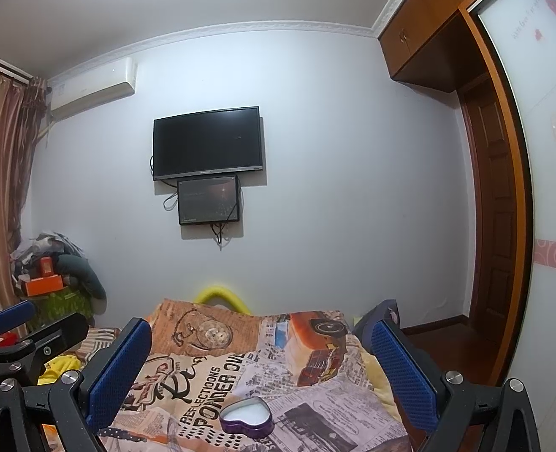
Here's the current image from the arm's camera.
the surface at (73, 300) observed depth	52.9 in
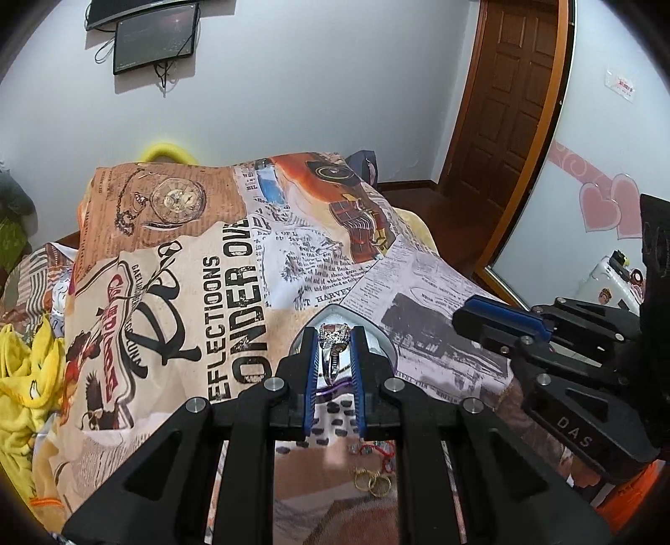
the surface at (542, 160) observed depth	30.6 in
